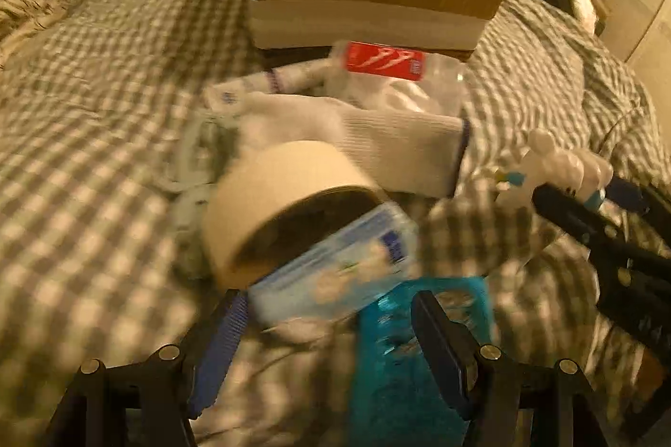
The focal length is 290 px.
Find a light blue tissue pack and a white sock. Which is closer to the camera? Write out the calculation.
Light blue tissue pack: pixel (335, 269), depth: about 11.5 cm
White sock: pixel (387, 141), depth: about 14.2 cm
Compare the depths: 11.5 < 14.2
Answer: light blue tissue pack
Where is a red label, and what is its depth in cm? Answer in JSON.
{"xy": [387, 65], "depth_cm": 16.1}
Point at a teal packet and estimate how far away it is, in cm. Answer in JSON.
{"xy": [411, 374], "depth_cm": 11.5}
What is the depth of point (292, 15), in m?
0.177
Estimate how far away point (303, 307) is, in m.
0.118
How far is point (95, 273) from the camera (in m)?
0.098
